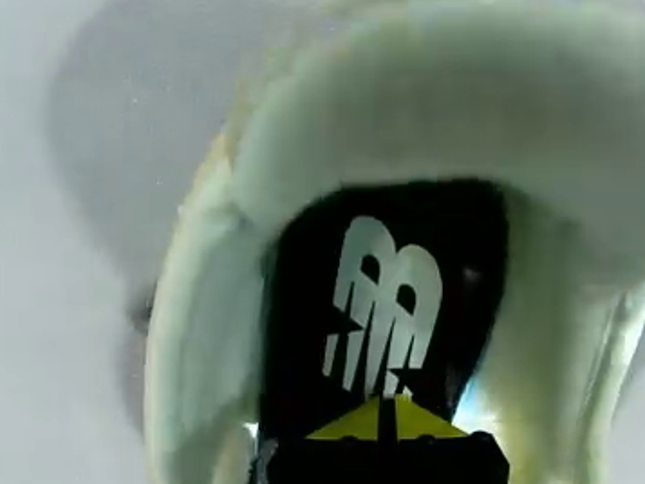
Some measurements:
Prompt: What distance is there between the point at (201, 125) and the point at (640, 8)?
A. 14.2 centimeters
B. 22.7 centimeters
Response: B. 22.7 centimeters

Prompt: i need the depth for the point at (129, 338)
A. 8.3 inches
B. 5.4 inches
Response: B. 5.4 inches

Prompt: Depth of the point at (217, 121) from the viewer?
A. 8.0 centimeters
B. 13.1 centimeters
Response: B. 13.1 centimeters

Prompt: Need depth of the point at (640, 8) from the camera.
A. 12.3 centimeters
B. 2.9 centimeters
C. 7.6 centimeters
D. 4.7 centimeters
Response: A. 12.3 centimeters

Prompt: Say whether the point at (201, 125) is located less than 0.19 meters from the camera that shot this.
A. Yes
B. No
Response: A. Yes

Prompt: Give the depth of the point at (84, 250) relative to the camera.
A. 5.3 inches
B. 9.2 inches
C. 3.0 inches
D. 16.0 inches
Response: A. 5.3 inches

